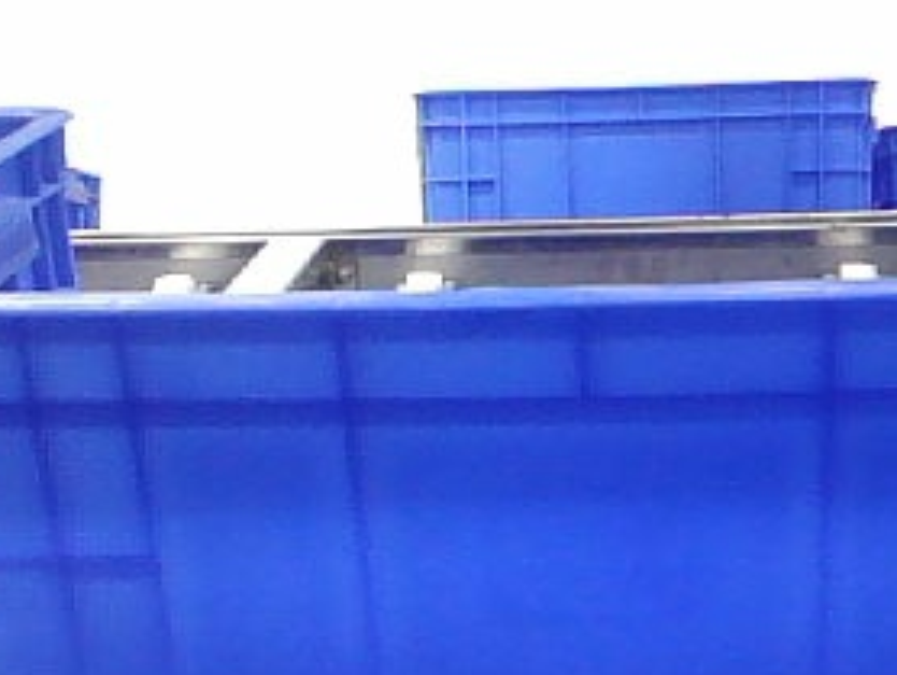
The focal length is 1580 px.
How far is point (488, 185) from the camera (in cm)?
152.2
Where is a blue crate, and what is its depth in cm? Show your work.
Location: (727, 150)
Endpoints: (422, 157), (874, 144)
Size in the image = √((874 − 422)² + (157 − 144)²) = 452 px
Actual size ≈ 42.8 cm
Depth = focal length × actual size ÷ size in the image = 1580 × 42.8 ÷ 452 = 149.6 cm
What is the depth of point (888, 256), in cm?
112.9
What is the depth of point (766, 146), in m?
1.50
